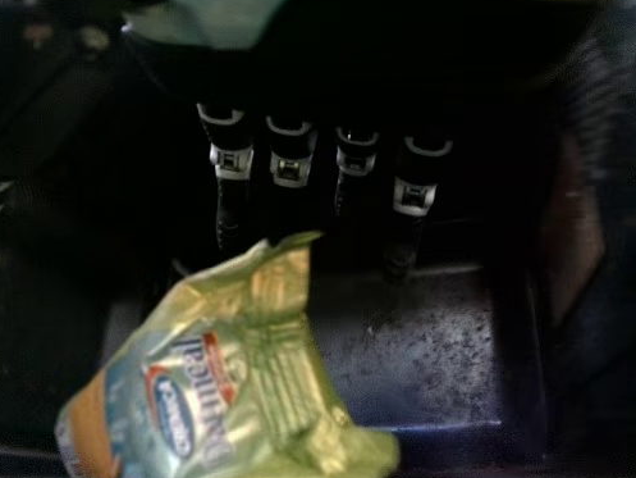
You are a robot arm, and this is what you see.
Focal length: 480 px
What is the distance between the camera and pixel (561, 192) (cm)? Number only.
19.7
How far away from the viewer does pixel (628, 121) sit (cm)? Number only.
10.9
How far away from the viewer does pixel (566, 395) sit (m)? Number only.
0.223
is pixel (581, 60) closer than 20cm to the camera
yes
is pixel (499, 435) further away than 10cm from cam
yes
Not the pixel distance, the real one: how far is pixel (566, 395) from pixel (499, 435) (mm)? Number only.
86
